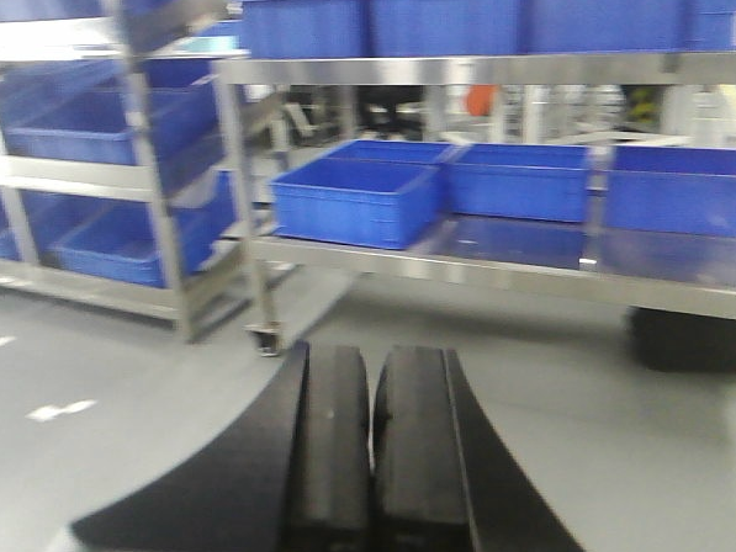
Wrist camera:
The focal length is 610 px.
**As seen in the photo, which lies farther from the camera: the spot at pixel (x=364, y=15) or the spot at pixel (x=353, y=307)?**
the spot at pixel (x=353, y=307)

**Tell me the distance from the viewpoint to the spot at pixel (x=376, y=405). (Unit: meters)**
about 0.11 m

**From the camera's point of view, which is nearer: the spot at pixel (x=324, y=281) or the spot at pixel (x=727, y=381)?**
the spot at pixel (x=727, y=381)

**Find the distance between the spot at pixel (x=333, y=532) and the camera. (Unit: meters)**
about 0.08 m

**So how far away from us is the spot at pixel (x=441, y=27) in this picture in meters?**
about 1.35 m

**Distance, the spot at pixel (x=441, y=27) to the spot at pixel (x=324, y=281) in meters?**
about 1.13 m

